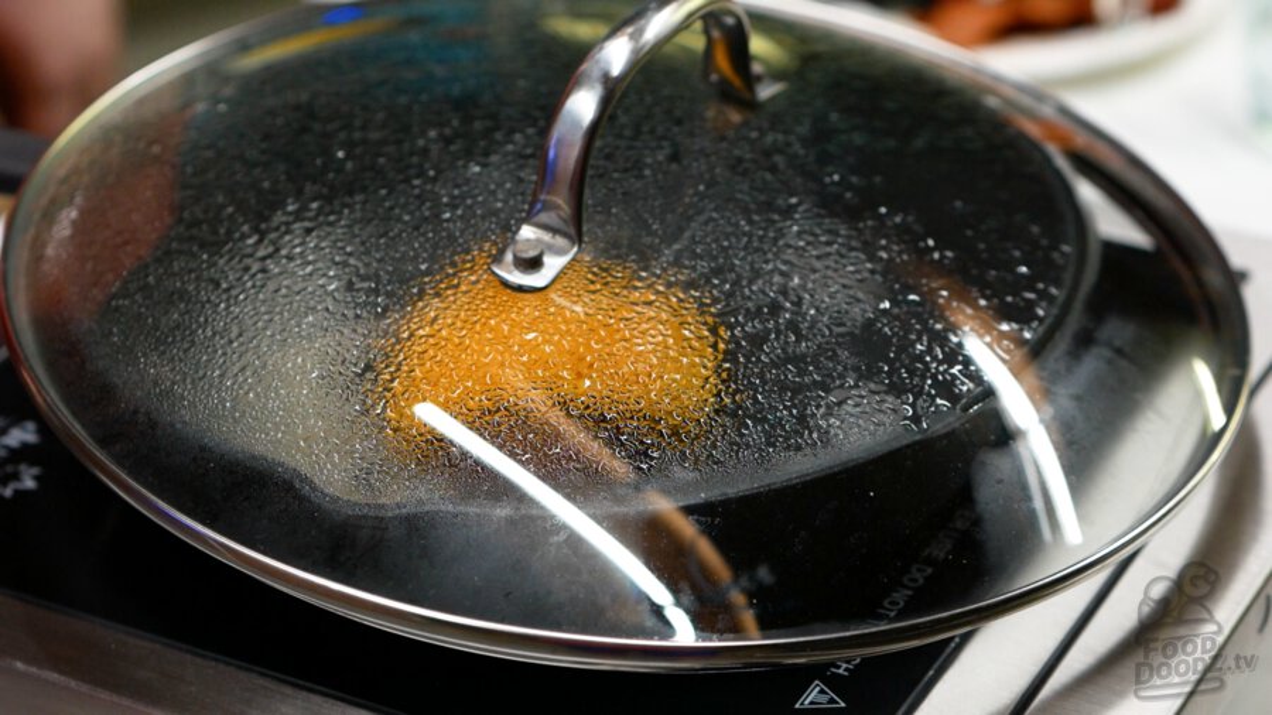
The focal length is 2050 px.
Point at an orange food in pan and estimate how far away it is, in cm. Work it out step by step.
Position in the image: (554, 356)
Endpoints: (379, 362), (721, 356)
Apparent size = √((721 − 379)² + (362 − 356)²) = 342 px
Real size ≈ 9.0 cm
Distance from the camera = focal length × real size / apparent size = 2050 × 9.0 / 342 = 53.9 cm
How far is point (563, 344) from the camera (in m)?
0.540
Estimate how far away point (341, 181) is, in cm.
60.4
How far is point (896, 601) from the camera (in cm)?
51.3
